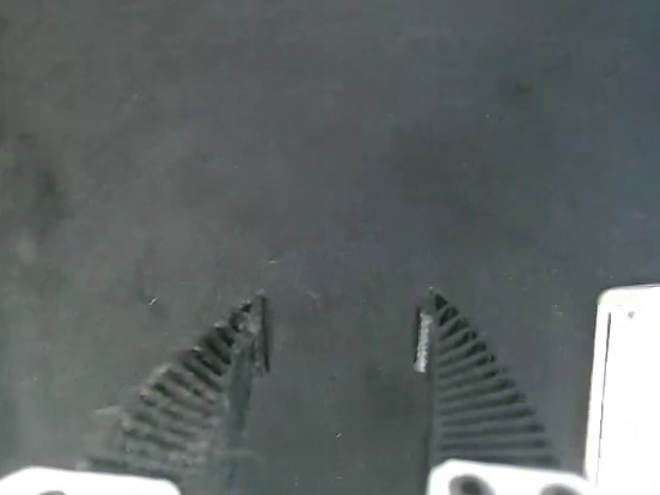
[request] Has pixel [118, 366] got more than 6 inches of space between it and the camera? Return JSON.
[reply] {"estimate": true}
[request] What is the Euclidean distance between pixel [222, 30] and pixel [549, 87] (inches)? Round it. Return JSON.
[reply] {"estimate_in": 6}
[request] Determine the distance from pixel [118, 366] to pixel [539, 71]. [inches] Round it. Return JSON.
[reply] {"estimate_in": 8}
